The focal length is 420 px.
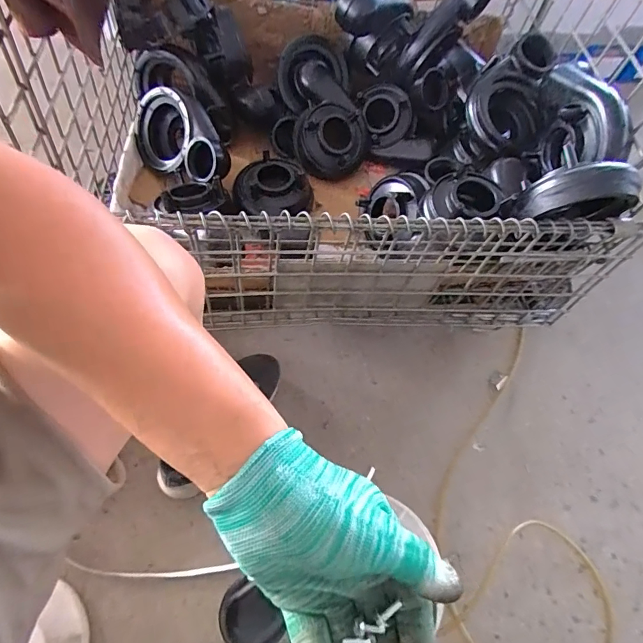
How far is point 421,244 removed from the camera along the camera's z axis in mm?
558

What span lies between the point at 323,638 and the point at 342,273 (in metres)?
0.429

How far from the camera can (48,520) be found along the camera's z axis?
1.187 feet

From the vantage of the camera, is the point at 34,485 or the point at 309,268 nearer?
the point at 34,485

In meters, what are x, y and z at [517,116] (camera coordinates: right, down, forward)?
(0.342, -0.357, 0.727)

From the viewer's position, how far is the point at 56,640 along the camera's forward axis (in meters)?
0.596

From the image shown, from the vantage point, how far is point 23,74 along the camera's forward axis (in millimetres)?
387

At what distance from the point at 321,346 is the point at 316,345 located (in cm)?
1.1

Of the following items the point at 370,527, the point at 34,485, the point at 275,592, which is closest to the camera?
the point at 370,527

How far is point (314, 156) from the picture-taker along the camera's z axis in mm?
799

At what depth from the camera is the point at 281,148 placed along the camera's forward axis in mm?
845

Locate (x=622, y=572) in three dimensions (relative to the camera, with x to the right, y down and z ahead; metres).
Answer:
(0.532, 0.444, 0.739)

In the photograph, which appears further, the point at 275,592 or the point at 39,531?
the point at 39,531

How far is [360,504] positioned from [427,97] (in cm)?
82.4

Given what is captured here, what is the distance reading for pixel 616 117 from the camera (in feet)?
1.850

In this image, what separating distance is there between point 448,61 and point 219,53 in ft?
1.428

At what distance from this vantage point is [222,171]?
761 millimetres

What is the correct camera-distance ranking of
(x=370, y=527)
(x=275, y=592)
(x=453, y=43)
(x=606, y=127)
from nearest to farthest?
(x=370, y=527) → (x=275, y=592) → (x=606, y=127) → (x=453, y=43)

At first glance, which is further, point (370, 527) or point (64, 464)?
point (64, 464)

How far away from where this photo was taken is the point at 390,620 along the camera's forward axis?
0.814 ft

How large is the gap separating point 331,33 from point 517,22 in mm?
385

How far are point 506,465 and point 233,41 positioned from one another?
97.3 cm

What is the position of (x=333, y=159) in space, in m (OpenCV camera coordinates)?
(0.022, -0.308, 0.795)
